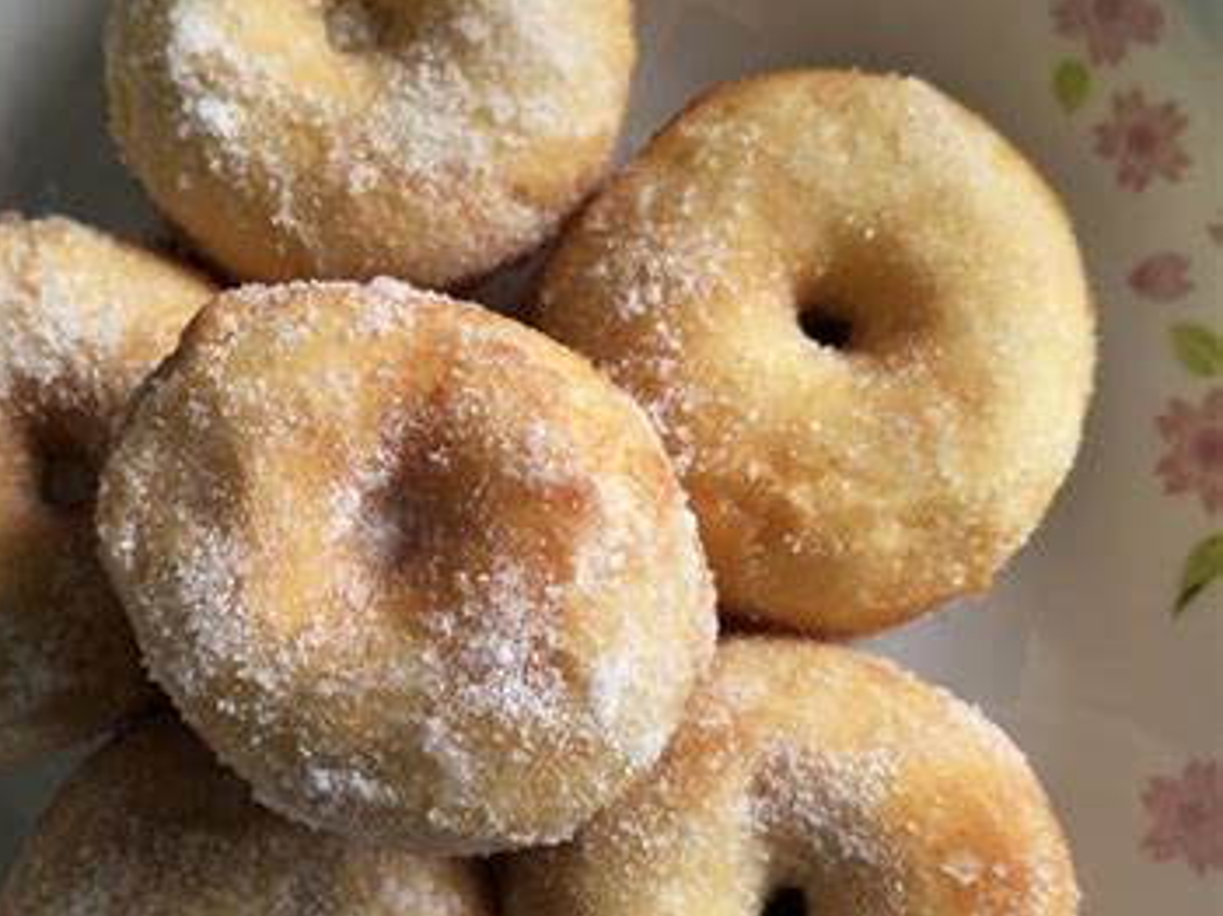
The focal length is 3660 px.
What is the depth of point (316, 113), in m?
0.477
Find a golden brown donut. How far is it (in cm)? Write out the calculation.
Location: (407, 568)
Endpoints: (155, 379), (658, 749)
Span in the image = √((658 − 155)² + (749 − 379)²) = 624 px
Actual span ≈ 7.3 cm
Distance from the camera = focal length × actual span / span in the image = 3660 × 7.3 / 624 = 42.8 cm
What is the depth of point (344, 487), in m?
0.432
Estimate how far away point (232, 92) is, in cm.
47.8
